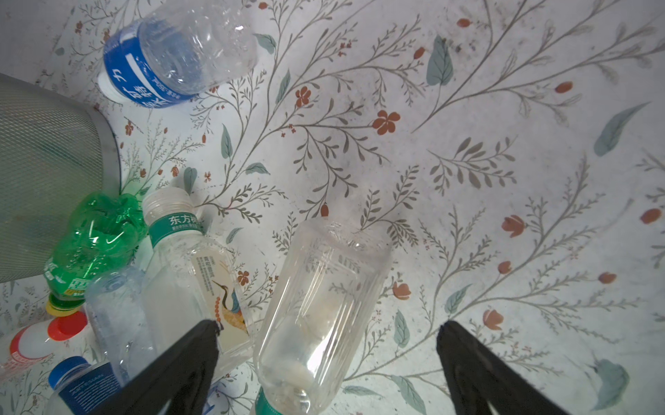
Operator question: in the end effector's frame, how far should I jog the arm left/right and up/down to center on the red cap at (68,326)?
344 mm to the left / 182 mm down
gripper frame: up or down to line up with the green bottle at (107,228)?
down
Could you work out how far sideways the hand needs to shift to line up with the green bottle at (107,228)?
229 mm to the left
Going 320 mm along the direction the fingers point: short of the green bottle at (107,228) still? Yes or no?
no
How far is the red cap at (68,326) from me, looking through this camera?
303 mm
